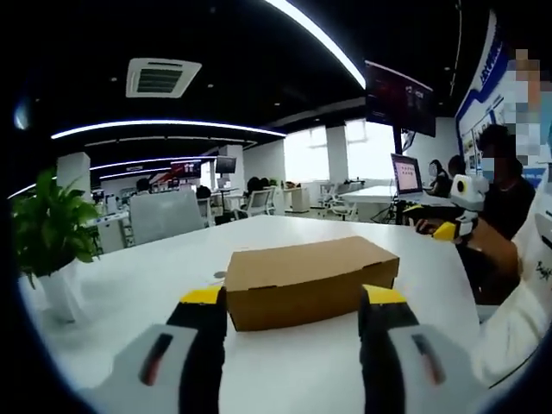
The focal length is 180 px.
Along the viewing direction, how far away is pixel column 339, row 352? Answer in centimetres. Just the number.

19.3

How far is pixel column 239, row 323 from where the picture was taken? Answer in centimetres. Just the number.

24.2

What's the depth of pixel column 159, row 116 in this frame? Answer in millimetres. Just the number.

2526

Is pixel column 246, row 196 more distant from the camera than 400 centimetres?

No

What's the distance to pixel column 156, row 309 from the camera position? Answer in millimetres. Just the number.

270

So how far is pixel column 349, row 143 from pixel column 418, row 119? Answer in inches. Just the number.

160.7

